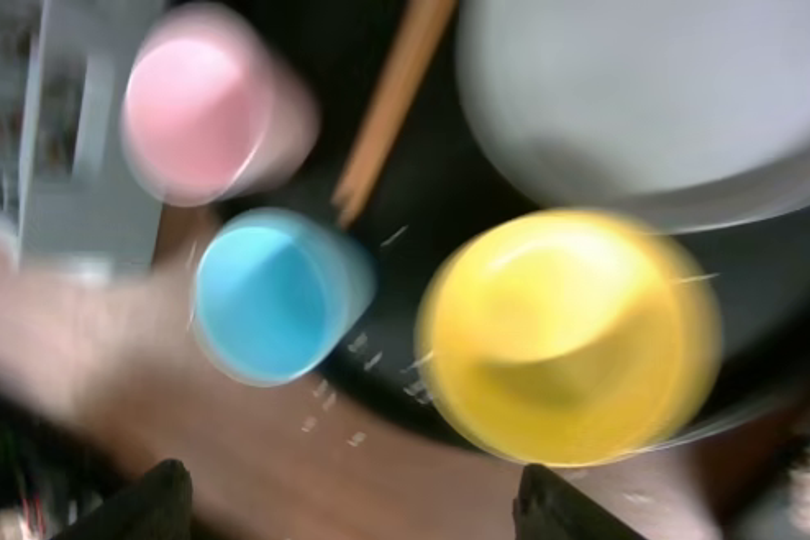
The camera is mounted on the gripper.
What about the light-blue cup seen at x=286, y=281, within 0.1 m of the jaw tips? no
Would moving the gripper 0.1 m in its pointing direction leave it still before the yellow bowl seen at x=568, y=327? yes
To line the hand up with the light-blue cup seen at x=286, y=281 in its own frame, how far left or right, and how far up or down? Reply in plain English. The alignment correction needed for the light-blue cup seen at x=286, y=281 in the gripper's own frame is 0.037 m to the left and 0.047 m down.
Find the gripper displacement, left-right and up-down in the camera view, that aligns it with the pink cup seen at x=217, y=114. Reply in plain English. The planar move that aligns the end effector with the pink cup seen at x=217, y=114 is 0.075 m to the left and 0.039 m up.
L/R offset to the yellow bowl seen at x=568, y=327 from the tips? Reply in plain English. The sideways correction needed to align the end effector with the yellow bowl seen at x=568, y=327 is 0.118 m to the right.
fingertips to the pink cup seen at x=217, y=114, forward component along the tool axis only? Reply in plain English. Along the gripper's pointing direction, the pink cup seen at x=217, y=114 lies ahead of the fingertips by 0.237 m.
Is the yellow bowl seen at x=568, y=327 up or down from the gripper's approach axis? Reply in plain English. For pointing at the yellow bowl seen at x=568, y=327, the required vertical shift in the gripper's frame is down.
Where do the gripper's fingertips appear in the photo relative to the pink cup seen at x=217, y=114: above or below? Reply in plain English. The gripper's fingertips appear below the pink cup seen at x=217, y=114 in the photo.
